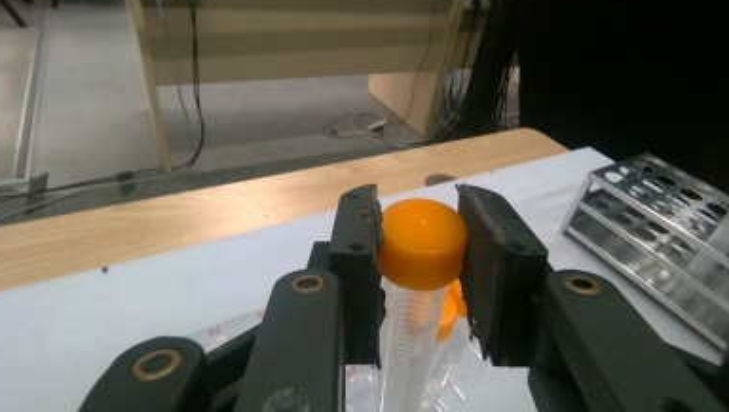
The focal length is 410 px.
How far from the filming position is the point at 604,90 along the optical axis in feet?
3.839

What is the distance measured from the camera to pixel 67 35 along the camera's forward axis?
2562 mm

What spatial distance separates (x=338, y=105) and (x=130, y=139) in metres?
1.009

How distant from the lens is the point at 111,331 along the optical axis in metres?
0.269

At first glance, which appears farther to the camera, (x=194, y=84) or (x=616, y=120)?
(x=194, y=84)

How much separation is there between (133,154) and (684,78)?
180.0 centimetres

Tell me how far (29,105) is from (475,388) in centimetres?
226.7

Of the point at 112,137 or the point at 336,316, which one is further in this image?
the point at 112,137

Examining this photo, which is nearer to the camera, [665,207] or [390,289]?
[390,289]

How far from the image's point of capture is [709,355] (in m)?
0.308

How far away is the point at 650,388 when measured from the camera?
4.8 cm

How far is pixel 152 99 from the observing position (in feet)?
4.592

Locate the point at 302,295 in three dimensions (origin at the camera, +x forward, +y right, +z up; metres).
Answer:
(0.067, -0.010, -0.015)

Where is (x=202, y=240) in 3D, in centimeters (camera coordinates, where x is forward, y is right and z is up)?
(37.2, -14.5, -3.1)

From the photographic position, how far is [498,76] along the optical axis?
1.486m

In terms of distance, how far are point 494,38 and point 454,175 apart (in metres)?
1.084

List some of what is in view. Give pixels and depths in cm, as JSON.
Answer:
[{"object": "orange-capped tube", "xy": [420, 272], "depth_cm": 9.1}]

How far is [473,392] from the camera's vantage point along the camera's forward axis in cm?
26.4
